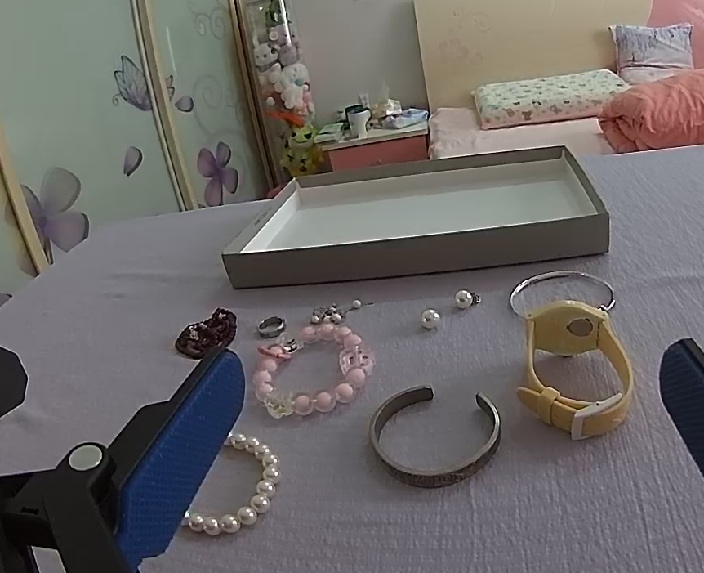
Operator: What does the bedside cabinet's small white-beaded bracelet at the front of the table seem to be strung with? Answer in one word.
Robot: Pearls
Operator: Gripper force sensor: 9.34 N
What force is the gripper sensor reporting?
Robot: 9.34 N
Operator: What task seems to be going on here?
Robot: The gripper seems to be picking up jewelry, perhaps to put it away in the box.
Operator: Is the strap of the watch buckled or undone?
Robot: It is buckled
Operator: Need depth of the silver cuff at (436,437) from the camera. Answer in a sentence.
Robot: The depth is 24.9 centimetres.
